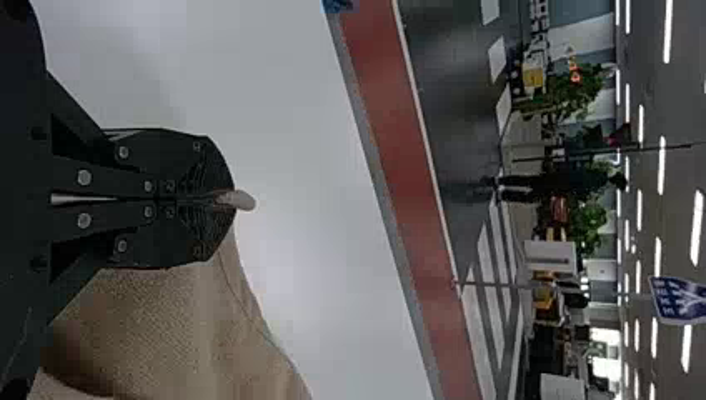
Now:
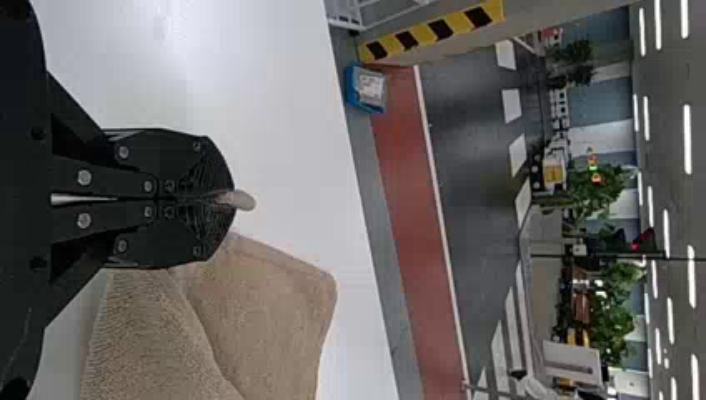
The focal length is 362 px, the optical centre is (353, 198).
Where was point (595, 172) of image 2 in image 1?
[574, 72]
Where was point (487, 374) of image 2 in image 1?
[474, 270]
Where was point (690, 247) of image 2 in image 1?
[662, 137]
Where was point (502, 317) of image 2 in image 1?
[486, 221]
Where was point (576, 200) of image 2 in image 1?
[556, 103]
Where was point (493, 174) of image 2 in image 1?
[473, 81]
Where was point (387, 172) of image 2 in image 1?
[363, 78]
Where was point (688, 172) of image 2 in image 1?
[666, 61]
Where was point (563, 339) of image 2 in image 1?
[543, 237]
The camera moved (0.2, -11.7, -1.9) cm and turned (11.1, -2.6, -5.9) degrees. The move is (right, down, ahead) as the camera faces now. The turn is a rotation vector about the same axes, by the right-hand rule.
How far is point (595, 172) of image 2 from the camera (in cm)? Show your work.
In image 1: (574, 72)
Lens distortion: small
Without the rotation = (574, 72) rotated by (-11.1, 2.6, 5.9) degrees = (596, 167)
Parallax in y = 167 - 172 = -5 px, too small to triangulate
Depth: about 791.5 cm
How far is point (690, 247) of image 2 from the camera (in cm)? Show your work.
In image 1: (662, 137)
Lens distortion: small
Without the rotation = (662, 137) rotated by (-11.1, 2.6, 5.9) degrees = (691, 241)
Parallax in y = 241 - 247 = -6 px, too small to triangulate
Depth: about 687.1 cm
